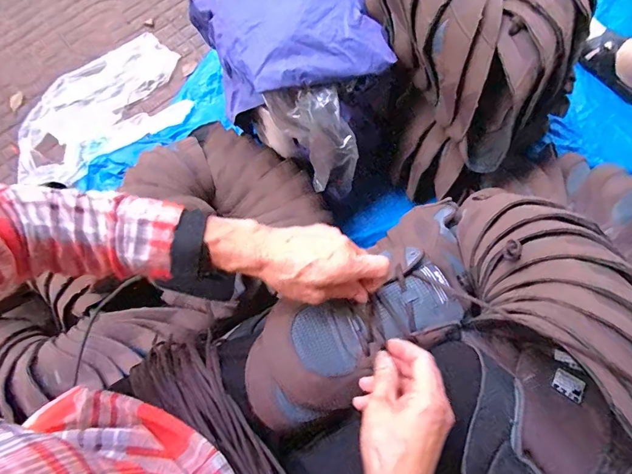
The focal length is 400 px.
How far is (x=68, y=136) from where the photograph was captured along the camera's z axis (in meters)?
0.964

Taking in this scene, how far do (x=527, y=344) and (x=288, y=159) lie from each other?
0.526 metres

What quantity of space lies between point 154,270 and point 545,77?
58.3 centimetres

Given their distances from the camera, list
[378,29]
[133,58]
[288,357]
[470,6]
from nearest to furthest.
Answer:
[288,357]
[470,6]
[378,29]
[133,58]

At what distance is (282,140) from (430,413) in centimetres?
58.6

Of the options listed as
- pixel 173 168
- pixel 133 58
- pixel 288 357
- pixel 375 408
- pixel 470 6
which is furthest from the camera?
pixel 133 58

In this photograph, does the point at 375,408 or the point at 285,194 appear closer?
the point at 375,408

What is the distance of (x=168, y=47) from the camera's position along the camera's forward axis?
1.045 meters

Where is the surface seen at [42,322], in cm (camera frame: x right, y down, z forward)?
(-50.2, 15.7, 74.1)

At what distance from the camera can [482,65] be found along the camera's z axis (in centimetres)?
58.6

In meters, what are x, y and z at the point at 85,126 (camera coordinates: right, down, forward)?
(-0.552, -0.266, 0.970)

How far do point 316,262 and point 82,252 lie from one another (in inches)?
7.17

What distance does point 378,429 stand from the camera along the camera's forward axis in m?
0.301

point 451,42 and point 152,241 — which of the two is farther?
point 451,42

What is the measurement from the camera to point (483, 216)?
0.515 m

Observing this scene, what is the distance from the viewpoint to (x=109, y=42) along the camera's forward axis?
109.4 cm

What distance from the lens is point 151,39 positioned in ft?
3.399

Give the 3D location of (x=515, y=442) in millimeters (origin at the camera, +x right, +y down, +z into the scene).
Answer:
(171, 176, 348)

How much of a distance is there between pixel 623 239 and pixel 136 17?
1.257 metres

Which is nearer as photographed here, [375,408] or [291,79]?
[375,408]

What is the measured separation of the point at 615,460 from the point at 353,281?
0.888ft

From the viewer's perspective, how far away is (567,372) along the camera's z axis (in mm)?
400

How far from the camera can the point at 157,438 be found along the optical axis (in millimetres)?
350
